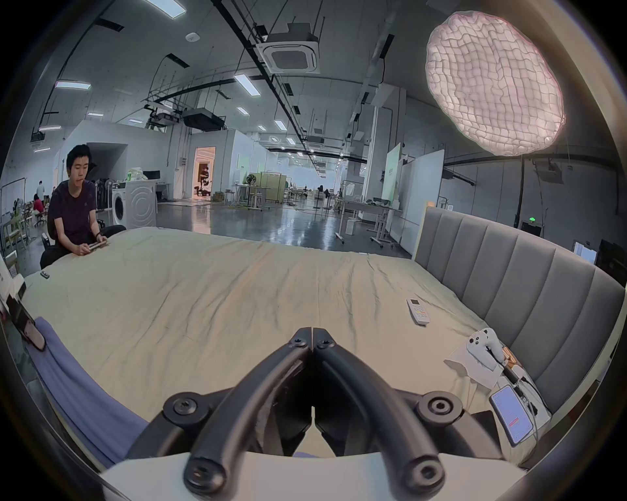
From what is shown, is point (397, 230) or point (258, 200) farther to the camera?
point (258, 200)

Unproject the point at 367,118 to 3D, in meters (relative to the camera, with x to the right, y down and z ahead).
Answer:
(1.957, -4.824, 5.452)

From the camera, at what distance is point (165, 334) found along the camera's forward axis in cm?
29.9

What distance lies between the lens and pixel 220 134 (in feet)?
18.456

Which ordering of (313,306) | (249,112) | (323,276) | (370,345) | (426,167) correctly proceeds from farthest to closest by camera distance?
(249,112) > (426,167) > (323,276) > (313,306) > (370,345)

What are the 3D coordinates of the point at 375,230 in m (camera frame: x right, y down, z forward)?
(1.615, -0.523, 4.648)

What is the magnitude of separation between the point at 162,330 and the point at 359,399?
46.2 centimetres

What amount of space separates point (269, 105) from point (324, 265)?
7380 mm

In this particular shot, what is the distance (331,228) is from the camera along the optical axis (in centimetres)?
427.0

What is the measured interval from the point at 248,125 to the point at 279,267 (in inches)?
312.85

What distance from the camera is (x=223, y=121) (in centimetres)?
547.1

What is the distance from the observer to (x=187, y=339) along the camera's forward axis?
31.1 cm

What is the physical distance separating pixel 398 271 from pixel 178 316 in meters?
0.911

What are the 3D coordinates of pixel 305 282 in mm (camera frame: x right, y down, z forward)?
(-29, 113, 653)

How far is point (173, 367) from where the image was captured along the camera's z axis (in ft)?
0.773

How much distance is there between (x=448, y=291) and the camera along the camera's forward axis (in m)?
0.661

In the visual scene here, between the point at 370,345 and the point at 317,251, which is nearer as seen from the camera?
the point at 370,345

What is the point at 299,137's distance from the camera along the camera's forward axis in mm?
6626

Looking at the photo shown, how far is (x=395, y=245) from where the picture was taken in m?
3.533

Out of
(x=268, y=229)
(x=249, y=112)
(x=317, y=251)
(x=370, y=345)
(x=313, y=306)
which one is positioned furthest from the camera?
(x=249, y=112)

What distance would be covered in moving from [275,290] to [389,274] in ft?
1.748

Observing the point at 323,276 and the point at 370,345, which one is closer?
the point at 370,345

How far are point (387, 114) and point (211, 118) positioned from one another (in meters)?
6.028
